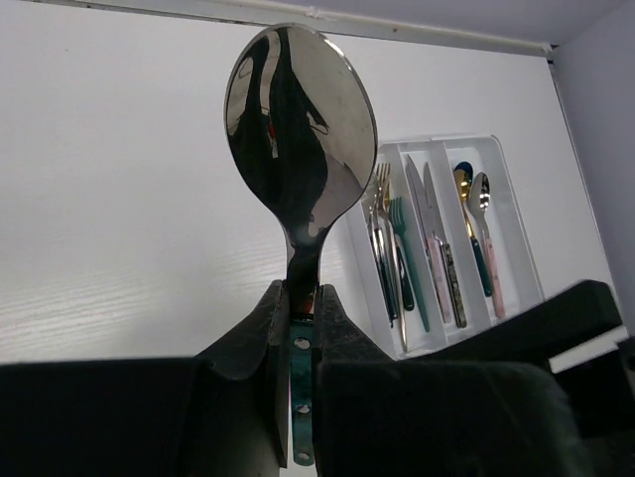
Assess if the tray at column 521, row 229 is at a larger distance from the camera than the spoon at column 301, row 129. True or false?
true
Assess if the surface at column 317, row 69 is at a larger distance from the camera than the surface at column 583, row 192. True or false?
false
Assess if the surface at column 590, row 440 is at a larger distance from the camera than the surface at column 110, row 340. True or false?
false
